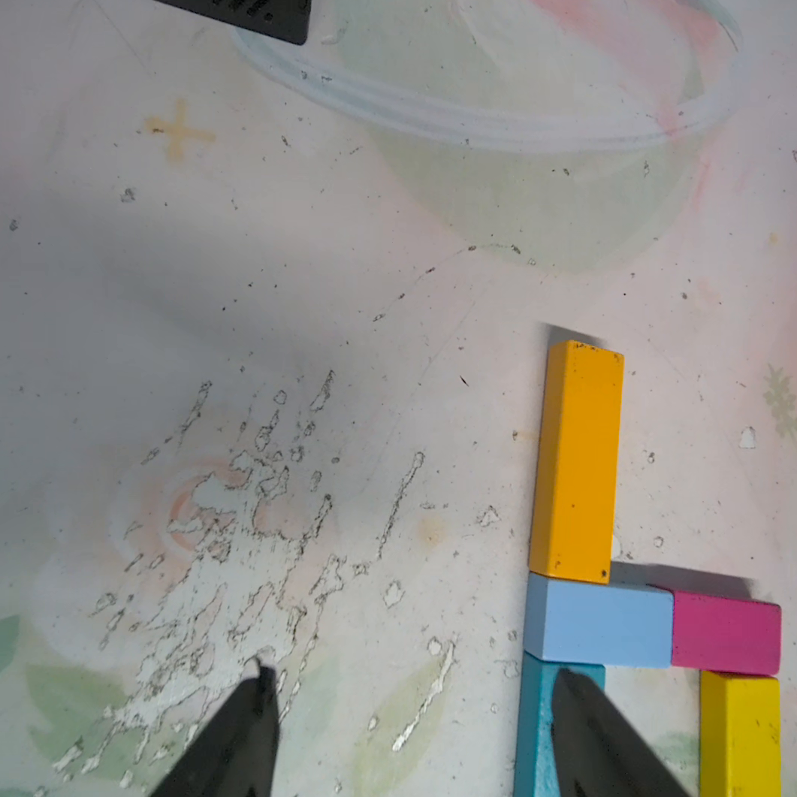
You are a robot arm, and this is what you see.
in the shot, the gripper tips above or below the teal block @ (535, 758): above
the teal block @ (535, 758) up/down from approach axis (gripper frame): down 11 centimeters
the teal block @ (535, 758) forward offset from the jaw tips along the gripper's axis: 5 centimeters
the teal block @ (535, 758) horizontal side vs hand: right
